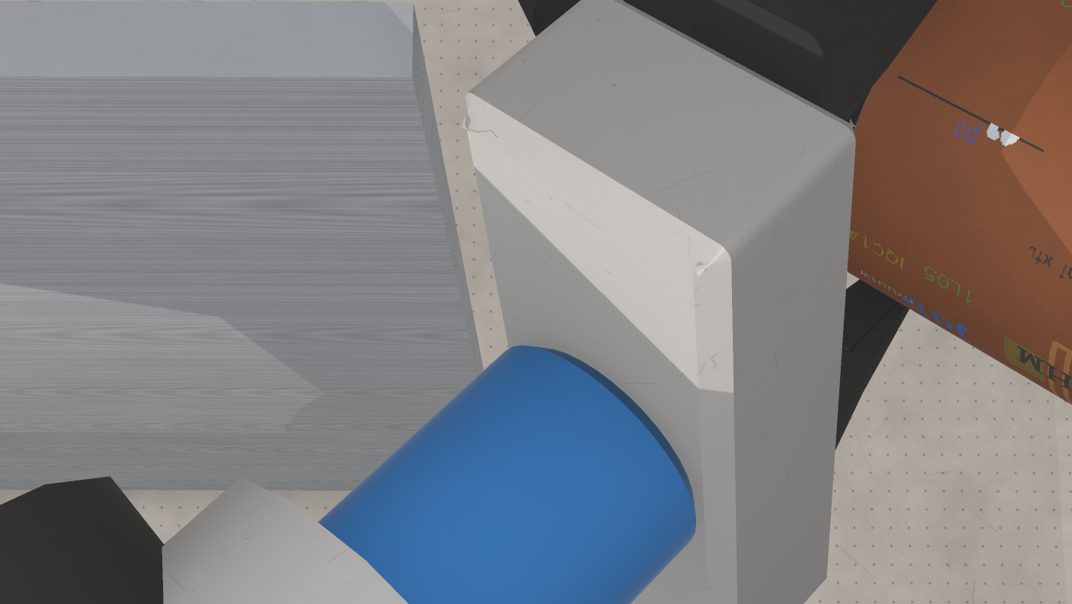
(1) The spot at (336, 138) or the spot at (619, 374), which one's closer?
Solution: spot at (619, 374)
(2) Distance of the spot at (909, 321) from camera < 69 centimeters?
Solution: No
(3) The spot at (577, 256) nearer to the lens than the spot at (162, 537)?
Solution: Yes
